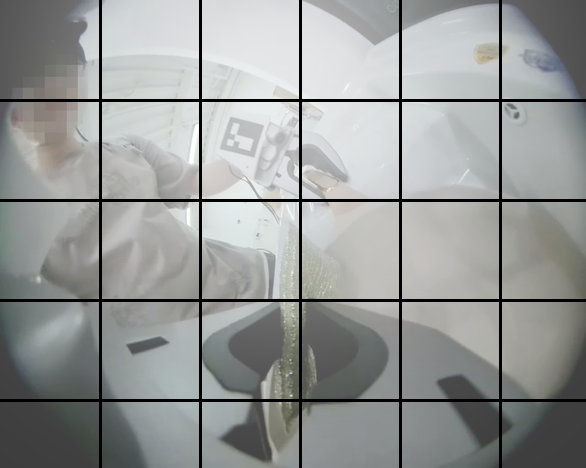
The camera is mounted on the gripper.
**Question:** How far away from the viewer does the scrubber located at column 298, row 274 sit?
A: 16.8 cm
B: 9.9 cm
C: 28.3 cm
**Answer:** B

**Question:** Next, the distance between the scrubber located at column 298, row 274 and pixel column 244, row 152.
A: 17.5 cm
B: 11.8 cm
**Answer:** A

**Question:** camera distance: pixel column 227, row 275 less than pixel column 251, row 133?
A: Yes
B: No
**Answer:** B

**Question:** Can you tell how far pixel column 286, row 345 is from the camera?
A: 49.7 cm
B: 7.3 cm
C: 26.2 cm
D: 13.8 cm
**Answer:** B

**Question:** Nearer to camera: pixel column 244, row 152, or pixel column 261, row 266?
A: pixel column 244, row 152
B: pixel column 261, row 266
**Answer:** A

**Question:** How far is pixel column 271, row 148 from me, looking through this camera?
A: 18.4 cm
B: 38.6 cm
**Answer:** A

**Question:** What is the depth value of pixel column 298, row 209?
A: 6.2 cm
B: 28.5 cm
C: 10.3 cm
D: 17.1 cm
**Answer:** B

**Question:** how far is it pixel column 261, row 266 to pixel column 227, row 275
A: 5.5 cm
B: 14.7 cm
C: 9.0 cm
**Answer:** C

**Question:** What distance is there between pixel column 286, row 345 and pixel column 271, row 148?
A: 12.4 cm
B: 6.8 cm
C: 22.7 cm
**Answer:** C

